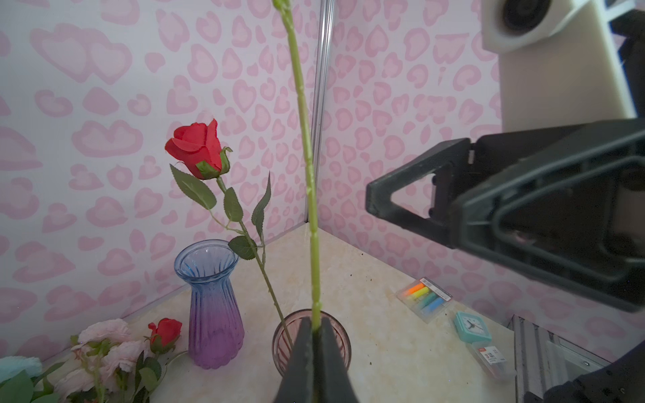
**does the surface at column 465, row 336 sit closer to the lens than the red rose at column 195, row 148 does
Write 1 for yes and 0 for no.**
0

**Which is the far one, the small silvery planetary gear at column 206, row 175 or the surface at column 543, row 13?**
No small silvery planetary gear in view, so I can't say.

